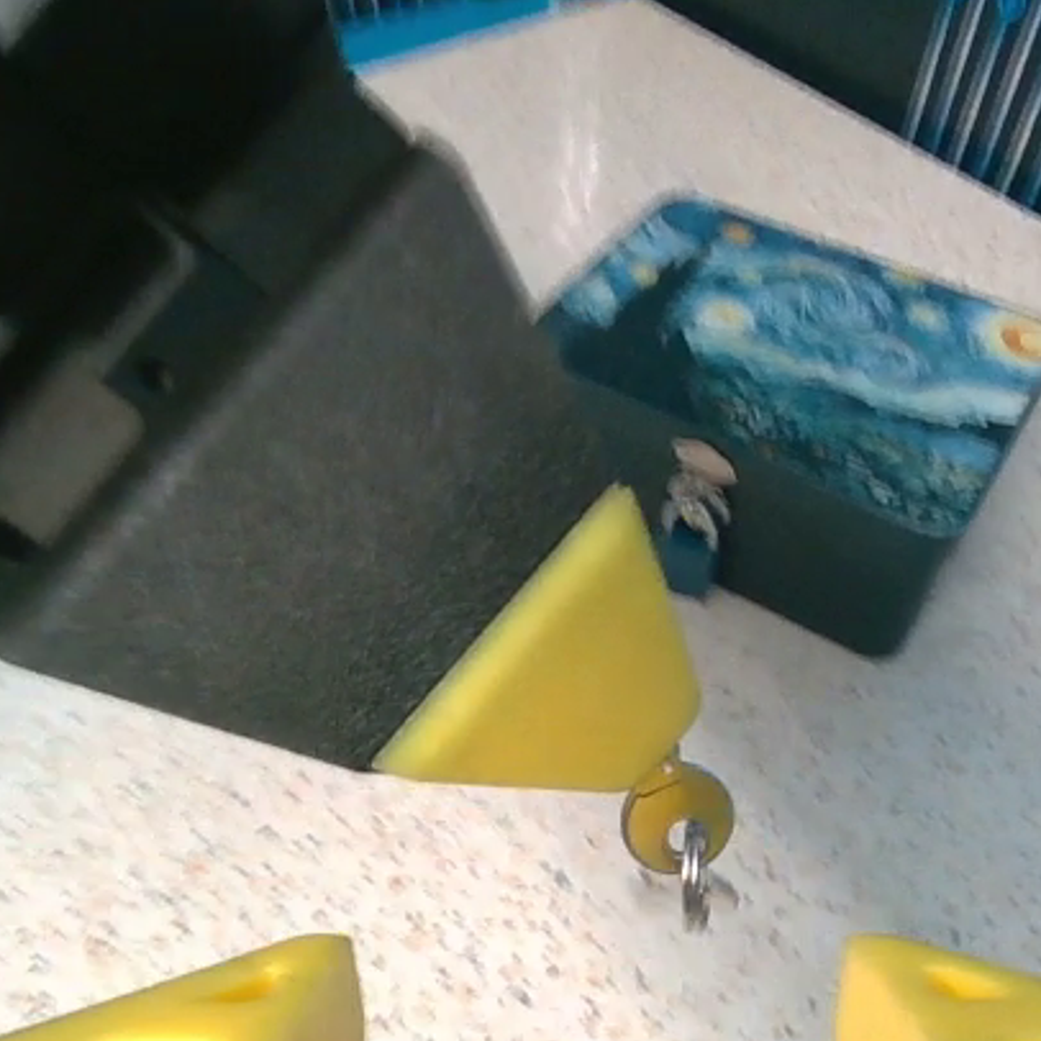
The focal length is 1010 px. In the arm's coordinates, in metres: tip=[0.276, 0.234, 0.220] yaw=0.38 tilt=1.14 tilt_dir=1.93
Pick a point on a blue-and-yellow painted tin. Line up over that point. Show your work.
Blue-and-yellow painted tin: pixel (811, 373)
Where the gripper would land: below the picture
Offset right in the picture ≈ 0.084 m
Offset up in the picture ≈ 0.261 m
Picture right, in the arm's axes = (cos(yaw), sin(yaw)) = (cos(0.38), sin(0.38)) = (0.929, 0.371)
Picture up, in the arm's axes = (-sin(yaw), cos(yaw)) = (-0.371, 0.929)
Move = offset right × picture right + offset up × picture up = 0.084 × (0.929, 0.371) + 0.261 × (-0.371, 0.929) = (-0.019, 0.274) m
Goal = tip + move = (0.276, 0.234) + (-0.019, 0.274) = (0.257, 0.508) m
Length of the move = √((-0.019)² + 0.274²) = 0.275 m
Lined up before the move (within 0.02 m)? 0.275 ≥ 0.02, so no
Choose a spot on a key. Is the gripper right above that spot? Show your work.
Key: pixel (675, 816)
Where the gripper would land: below the picture
Offset right in the picture ≈ 0.011 m
Offset up in the picture ≈ 0.028 m
Picture right, in the arm's axes = (cos(yaw), sin(yaw)) = (cos(0.38), sin(0.38)) = (0.929, 0.371)
Picture up, in the arm's axes = (-sin(yaw), cos(yaw)) = (-0.371, 0.929)
Move = offset right × picture right + offset up × picture up = 0.011 × (0.929, 0.371) + 0.028 × (-0.371, 0.929) = (0.000, 0.030) m
Goal = tip + move = (0.276, 0.234) + (0.000, 0.030) = (0.276, 0.264) m
Length of the move = √(0.000² + 0.030²) = 0.030 m
Lined up (within 0.02 m)? 0.030 ≥ 0.02, so no
